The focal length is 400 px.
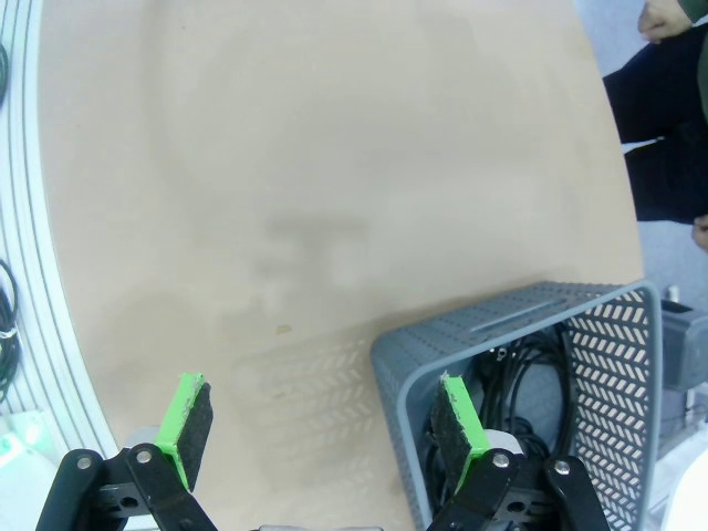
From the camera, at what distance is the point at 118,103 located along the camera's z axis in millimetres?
296

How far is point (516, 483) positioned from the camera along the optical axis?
0.080 metres

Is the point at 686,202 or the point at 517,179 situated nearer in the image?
the point at 517,179

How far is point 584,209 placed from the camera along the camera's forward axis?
37.1 centimetres

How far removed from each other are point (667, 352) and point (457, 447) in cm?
147.4

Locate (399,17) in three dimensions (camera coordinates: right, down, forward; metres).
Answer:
(0.041, -0.245, 0.329)

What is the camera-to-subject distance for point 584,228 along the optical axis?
373mm

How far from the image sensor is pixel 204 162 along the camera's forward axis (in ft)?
1.025

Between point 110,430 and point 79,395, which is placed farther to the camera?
point 79,395

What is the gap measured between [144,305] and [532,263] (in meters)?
0.358

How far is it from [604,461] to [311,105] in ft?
1.496

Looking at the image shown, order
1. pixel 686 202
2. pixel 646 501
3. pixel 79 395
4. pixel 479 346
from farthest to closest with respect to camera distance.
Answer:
pixel 686 202
pixel 79 395
pixel 646 501
pixel 479 346

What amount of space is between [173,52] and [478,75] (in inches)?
11.36

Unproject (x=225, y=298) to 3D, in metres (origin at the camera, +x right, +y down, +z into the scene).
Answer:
(-0.110, 0.021, 0.322)

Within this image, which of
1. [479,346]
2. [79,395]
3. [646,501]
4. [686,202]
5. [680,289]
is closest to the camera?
[479,346]

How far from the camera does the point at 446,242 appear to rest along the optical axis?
34.9 centimetres

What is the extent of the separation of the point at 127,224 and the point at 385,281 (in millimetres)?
230

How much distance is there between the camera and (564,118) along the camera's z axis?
362 millimetres

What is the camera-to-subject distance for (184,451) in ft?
0.303

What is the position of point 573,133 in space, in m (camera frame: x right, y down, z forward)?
(0.229, -0.148, 0.365)

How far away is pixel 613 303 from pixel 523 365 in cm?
10.5

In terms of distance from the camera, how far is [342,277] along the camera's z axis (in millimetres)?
336

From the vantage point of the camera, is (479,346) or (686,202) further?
(686,202)
